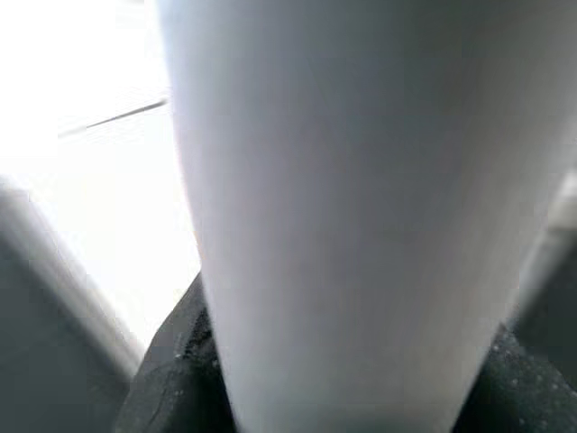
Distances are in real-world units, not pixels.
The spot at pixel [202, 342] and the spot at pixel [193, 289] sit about 1.3 centimeters from each other.
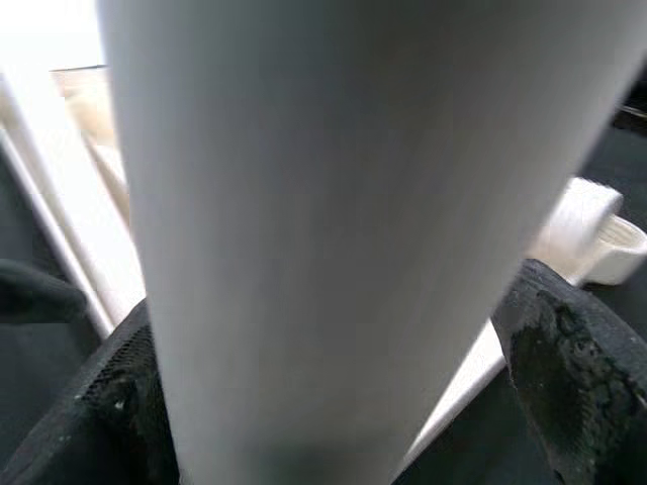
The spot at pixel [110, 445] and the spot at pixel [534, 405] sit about 6.9 centimeters from each other.
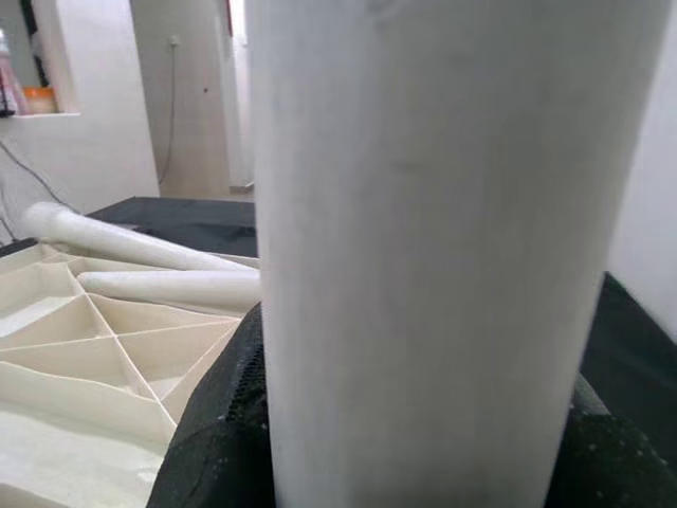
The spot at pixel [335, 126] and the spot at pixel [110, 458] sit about 25.1 centimeters from each other.
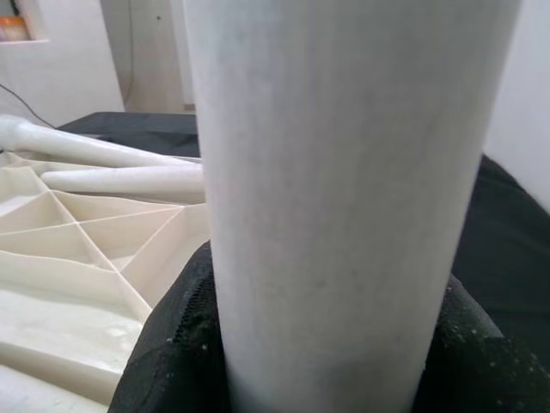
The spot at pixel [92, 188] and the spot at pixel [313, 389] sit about 36.0 centimeters from each other.
